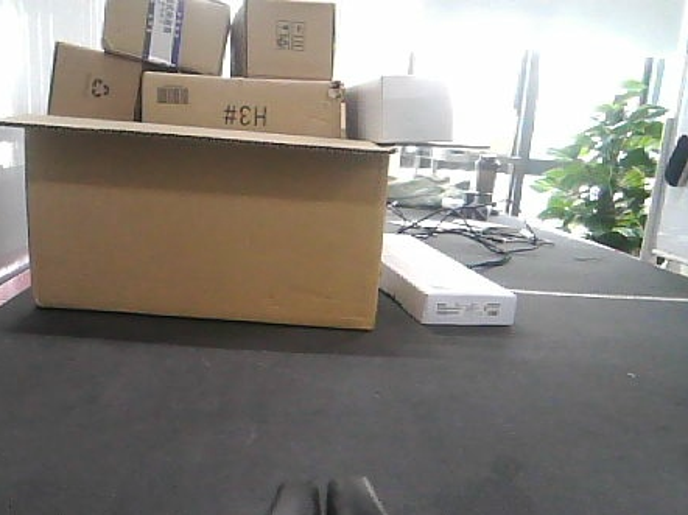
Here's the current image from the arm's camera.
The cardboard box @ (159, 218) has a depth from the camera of 95.2 cm.
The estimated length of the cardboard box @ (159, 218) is 43.5 cm.
